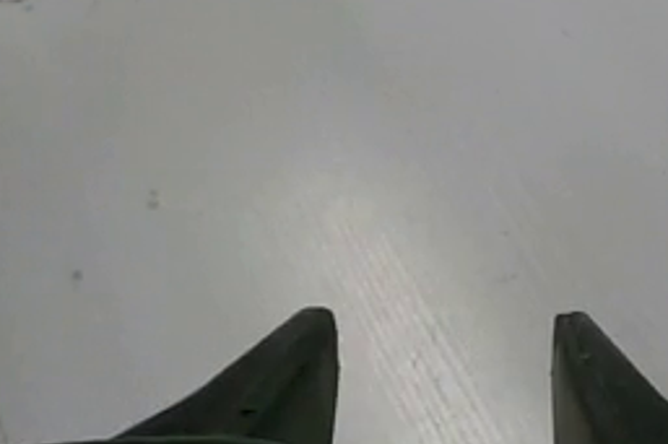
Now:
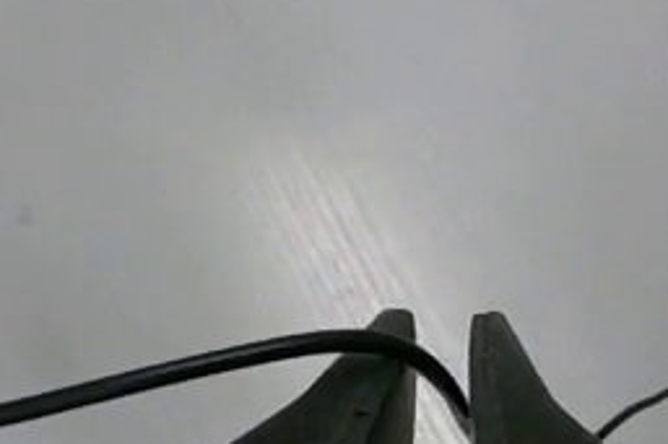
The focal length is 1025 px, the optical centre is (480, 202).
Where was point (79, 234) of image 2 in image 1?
[210, 220]
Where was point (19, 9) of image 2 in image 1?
out of view
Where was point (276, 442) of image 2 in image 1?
on the gripper
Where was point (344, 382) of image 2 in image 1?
on the gripper
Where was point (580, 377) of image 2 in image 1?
out of view
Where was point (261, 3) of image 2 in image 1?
out of view
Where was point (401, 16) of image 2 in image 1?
out of view
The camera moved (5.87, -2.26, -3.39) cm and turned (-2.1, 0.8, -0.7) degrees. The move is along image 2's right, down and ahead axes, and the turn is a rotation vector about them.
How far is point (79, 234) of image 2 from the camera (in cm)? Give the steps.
Match in image 1: (210, 220)
Lens distortion: small
Corrected for the turn = (210, 220) rotated by (2.1, -0.8, 0.7) degrees = (195, 179)
Disparity in x = 195 − 79 = 116 px
Pixels from centre = 195 − 480 = -285 px
Depth = (focal length × move right − pixels from centre × move ahead) ÷ disparity = (1025 × 5.87 − (-285) × (-3.39)) ÷ 116 = (6016.75 − 966.15) ÷ 116 = 5050.6 ÷ 116 = 43.5 cm
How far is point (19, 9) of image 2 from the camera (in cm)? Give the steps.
Match in image 1: out of view, so can't triangulate
Estimated depth ≈ 47.2 cm
